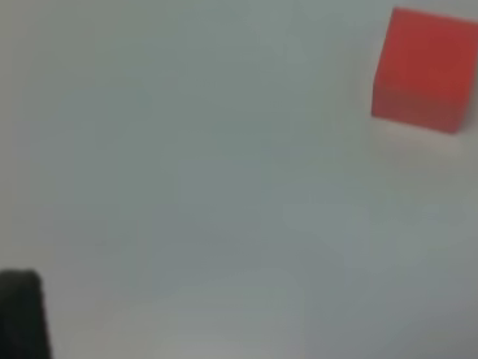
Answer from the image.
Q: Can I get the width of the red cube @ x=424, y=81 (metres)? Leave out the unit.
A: 0.038
